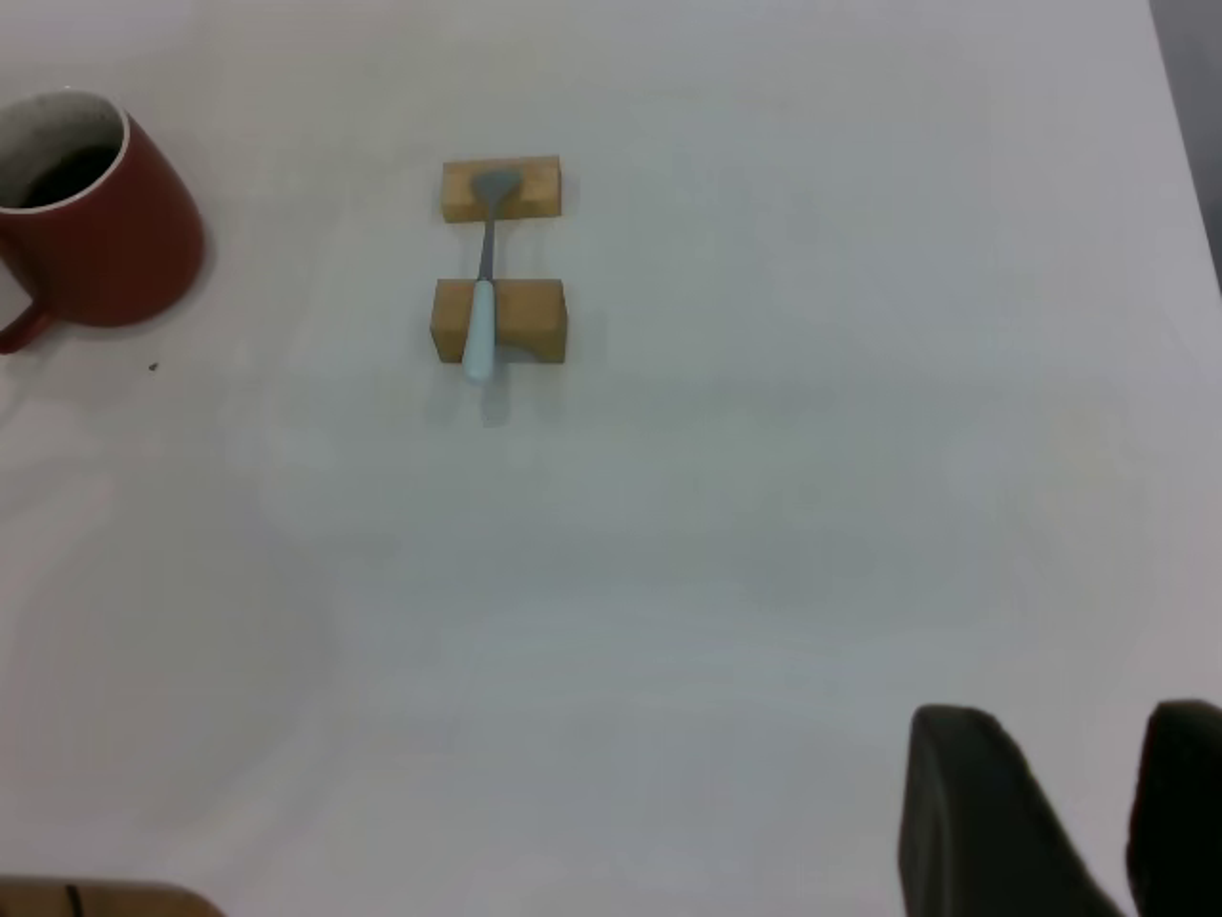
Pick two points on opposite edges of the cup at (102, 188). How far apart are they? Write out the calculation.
True span: about 10.8 cm
Endpoints: (102, 96), (102, 325)
Apparent span = 325 - 96 = 229 px
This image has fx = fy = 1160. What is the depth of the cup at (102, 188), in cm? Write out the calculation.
Distance from the camera = focal length * true span / apparent span = 1160 * 10.8 / 229 = 54.7 cm
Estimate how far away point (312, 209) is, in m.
0.613
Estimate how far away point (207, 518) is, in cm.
52.9
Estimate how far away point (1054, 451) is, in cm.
52.2
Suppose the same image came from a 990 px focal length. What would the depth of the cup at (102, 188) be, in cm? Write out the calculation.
Distance from the camera = focal length * true span / apparent span = 990 * 10.8 / 229 = 46.7 cm
